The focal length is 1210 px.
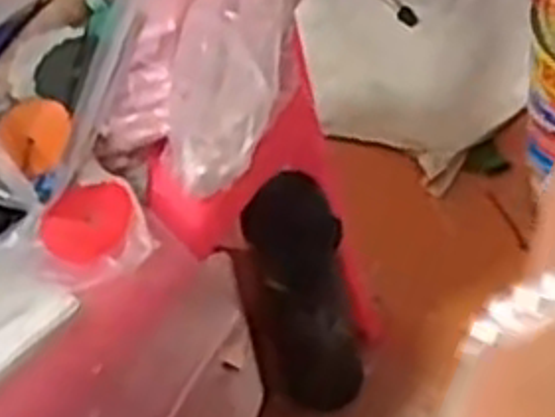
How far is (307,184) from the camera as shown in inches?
31.70

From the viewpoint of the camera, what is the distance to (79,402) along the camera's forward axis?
62.8cm

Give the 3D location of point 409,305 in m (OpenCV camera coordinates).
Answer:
(0.108, 0.079, 0.981)

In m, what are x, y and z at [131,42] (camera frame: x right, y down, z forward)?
(-0.083, -0.095, 0.700)

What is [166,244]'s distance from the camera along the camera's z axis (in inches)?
25.45

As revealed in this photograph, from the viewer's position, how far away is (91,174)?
0.665 metres

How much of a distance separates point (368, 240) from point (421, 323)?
0.081m

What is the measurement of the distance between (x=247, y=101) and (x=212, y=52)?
4.5 centimetres

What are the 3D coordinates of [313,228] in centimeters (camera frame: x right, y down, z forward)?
(2.4, 1.3, 81.3)

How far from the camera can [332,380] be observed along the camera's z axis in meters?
0.915

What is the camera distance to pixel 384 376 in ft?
3.118

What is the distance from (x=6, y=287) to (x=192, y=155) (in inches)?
4.54

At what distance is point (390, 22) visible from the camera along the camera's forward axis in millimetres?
1175

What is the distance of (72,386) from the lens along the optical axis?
623 millimetres

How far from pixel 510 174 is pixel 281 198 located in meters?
0.321

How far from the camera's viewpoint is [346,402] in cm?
92.9

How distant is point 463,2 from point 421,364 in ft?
1.279
